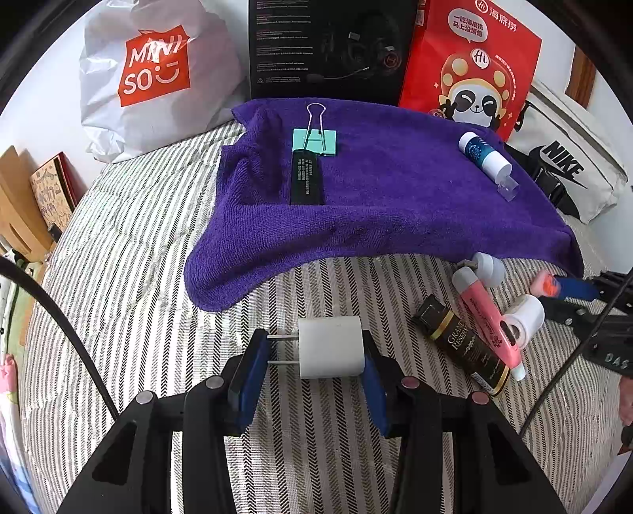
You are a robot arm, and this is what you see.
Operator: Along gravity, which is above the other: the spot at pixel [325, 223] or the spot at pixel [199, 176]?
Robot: The spot at pixel [325, 223]
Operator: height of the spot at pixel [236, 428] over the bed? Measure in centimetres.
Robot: Around 4.5 centimetres
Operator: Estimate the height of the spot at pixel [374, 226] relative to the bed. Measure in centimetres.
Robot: Around 3.1 centimetres
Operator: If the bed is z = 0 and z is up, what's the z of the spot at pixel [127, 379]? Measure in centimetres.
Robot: Around 0.0 centimetres
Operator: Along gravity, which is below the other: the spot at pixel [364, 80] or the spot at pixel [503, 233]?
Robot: The spot at pixel [503, 233]
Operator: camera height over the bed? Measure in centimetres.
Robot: Around 12.5 centimetres
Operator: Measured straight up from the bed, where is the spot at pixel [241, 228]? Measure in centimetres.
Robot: Around 3.5 centimetres
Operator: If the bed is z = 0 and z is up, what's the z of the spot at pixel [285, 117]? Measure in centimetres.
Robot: Around 2.1 centimetres
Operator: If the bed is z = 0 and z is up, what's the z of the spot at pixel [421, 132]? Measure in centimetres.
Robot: Around 1.5 centimetres
